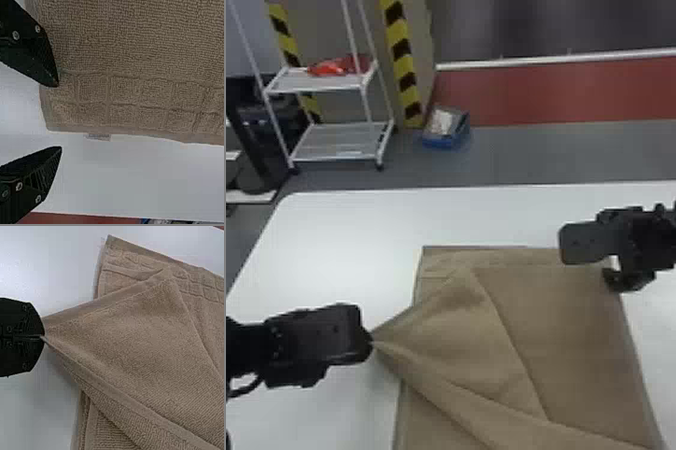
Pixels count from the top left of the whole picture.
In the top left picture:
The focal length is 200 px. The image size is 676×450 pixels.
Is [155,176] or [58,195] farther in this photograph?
[58,195]

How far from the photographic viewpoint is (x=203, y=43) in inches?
6.34

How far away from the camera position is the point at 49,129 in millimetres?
224

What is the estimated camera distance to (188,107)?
0.651 feet

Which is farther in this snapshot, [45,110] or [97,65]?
[45,110]

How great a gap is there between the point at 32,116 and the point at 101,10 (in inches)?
5.05

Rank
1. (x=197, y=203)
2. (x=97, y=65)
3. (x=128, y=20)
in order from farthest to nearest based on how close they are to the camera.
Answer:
(x=197, y=203)
(x=97, y=65)
(x=128, y=20)

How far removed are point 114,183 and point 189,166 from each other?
0.339 feet

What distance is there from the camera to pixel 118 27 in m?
0.161

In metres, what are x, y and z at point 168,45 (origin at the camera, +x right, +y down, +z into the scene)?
(0.048, -0.057, 0.168)

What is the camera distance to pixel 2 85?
201mm

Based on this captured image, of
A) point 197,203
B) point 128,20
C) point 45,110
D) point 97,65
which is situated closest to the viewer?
point 128,20

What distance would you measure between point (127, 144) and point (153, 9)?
0.142m

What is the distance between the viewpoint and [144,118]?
0.207 meters

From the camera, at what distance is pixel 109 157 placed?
0.815 feet

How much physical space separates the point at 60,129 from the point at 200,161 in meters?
0.172

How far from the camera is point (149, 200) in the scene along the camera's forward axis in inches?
11.64

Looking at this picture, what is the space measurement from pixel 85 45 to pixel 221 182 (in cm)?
24.9

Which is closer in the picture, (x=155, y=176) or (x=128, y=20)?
(x=128, y=20)

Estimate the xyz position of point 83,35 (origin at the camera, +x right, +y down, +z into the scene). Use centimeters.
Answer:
(-2.3, -6.2, 16.9)

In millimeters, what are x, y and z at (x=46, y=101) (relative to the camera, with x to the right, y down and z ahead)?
(-63, -10, 205)

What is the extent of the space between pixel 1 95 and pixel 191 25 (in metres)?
0.185

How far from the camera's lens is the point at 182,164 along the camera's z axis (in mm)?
248
